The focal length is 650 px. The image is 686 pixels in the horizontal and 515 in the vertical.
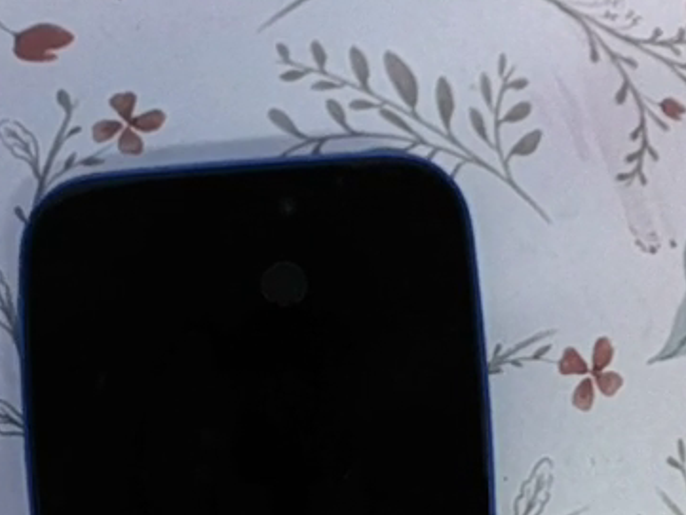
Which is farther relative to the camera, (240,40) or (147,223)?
(240,40)

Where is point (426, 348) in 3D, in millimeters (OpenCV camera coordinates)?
(12, 13, 95)

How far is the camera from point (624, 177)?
0.116 metres

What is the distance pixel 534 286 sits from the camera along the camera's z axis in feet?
0.360

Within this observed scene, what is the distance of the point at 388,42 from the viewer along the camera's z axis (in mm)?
117

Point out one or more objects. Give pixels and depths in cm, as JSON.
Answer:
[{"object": "phone", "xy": [257, 451], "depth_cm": 9.0}]

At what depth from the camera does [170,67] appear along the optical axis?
4.38 inches

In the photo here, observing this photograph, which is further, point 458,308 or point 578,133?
point 578,133

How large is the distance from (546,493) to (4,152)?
0.370 feet

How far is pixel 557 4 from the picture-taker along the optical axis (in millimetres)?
123

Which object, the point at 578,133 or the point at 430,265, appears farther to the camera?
the point at 578,133

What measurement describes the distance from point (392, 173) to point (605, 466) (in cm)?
6.3

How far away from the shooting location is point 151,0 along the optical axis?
0.114 m

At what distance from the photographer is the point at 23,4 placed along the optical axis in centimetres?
11.1

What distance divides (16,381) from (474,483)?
0.076m

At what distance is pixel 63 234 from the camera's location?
0.092m

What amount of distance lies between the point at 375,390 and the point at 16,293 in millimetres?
62

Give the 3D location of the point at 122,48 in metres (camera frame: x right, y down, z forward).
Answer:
(-0.040, -0.039, 0.111)
